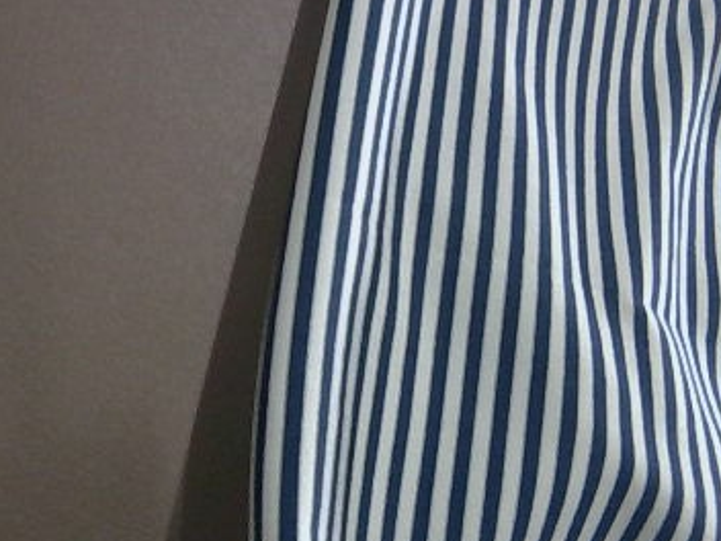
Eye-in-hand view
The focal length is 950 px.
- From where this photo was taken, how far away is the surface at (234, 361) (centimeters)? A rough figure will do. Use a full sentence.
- The surface at (234, 361) has a depth from the camera of 18 centimeters.
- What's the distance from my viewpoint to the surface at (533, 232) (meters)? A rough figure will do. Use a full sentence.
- The surface at (533, 232) appears at a camera distance of 0.21 meters.
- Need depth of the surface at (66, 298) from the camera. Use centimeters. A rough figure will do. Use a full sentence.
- The camera is separated from the surface at (66, 298) by 16 centimeters.
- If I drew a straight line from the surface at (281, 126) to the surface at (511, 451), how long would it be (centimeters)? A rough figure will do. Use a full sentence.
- As the crow flies, the surface at (281, 126) to the surface at (511, 451) is 8 centimeters.
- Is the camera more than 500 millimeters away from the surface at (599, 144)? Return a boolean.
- False
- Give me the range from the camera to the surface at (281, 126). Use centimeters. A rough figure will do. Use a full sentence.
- The z-distance from the camera to the surface at (281, 126) is 19 centimeters.
